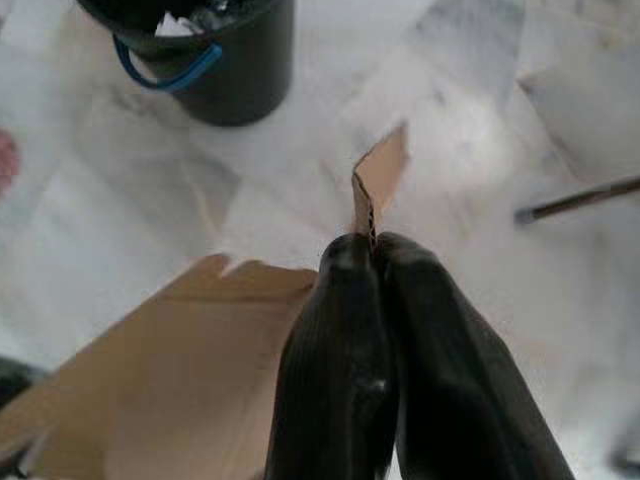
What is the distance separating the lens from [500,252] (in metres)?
0.732

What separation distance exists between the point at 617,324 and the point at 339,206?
552mm

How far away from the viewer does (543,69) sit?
2.580ft

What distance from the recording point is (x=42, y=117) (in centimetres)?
78.6

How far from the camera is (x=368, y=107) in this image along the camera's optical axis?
755mm

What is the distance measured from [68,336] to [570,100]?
1.007 metres

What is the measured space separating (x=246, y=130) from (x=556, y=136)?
58.4 cm

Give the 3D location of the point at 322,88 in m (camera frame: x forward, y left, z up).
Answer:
(0.763, -0.004, 0.283)

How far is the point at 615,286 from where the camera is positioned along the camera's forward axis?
30.23 inches

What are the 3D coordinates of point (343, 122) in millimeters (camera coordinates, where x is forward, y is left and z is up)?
(752, -43, 217)

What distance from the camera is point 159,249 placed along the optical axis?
0.722 metres

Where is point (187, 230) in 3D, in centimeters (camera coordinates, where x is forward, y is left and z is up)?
(72.8, 23.5, 1.7)

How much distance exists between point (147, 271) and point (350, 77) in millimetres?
510

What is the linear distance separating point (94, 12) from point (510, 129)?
2.241 feet

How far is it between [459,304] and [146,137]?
0.816 m

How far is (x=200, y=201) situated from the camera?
739 mm

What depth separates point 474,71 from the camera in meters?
0.769

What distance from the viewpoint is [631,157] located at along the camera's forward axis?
797 mm
